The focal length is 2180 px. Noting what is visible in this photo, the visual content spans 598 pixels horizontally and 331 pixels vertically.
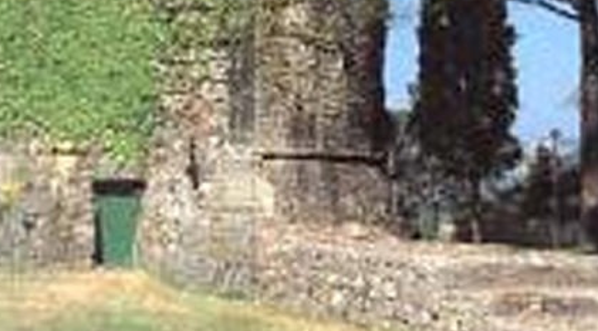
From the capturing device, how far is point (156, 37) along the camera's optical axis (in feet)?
110

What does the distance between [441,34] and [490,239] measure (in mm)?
4257

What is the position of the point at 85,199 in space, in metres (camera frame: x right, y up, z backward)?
(-3.29, -0.53, -33.61)

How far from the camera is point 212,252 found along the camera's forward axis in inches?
1248

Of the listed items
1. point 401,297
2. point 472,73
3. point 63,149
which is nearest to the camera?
point 401,297

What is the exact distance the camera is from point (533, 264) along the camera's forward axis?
79.3 ft

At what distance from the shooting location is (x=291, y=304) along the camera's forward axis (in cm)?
2775

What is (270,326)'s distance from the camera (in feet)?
81.8

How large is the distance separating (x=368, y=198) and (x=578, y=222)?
6860 mm

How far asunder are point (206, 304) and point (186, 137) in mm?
5525

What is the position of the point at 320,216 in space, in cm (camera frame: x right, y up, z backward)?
(33, -79, -3380)

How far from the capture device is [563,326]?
21.1 meters

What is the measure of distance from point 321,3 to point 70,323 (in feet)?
35.2

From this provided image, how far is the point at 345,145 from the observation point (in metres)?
34.7

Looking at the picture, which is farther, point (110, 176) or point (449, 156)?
point (449, 156)

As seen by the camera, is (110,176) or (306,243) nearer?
(306,243)

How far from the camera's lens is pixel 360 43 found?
115 feet

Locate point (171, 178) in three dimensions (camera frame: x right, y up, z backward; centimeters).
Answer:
(-195, -20, -3335)

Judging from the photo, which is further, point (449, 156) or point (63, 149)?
point (449, 156)

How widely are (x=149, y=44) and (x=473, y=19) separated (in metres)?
8.36

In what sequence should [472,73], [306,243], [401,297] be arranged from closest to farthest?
[401,297] → [306,243] → [472,73]

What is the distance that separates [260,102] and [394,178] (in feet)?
18.5

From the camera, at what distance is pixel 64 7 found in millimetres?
33431
